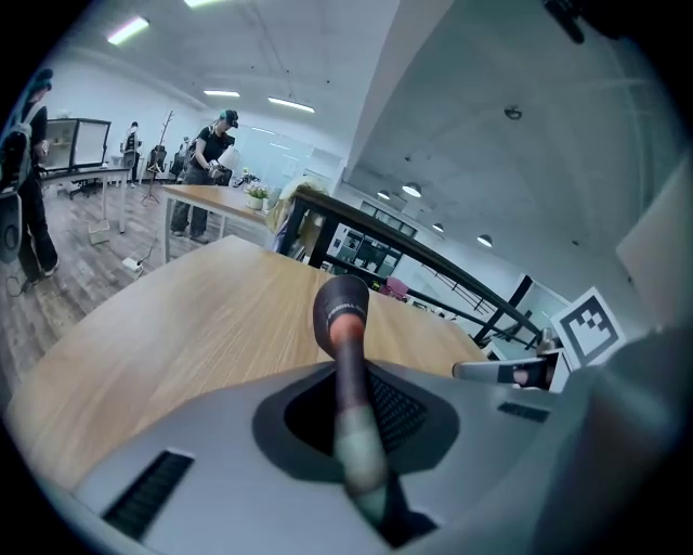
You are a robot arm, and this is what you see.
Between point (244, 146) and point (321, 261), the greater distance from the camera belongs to point (244, 146).
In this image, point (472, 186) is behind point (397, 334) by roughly 3.03 m.
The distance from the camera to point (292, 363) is 0.24 m.
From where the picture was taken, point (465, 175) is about 3.25 m away.
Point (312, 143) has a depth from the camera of 3.89 m.
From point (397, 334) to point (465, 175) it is 4.96 m.
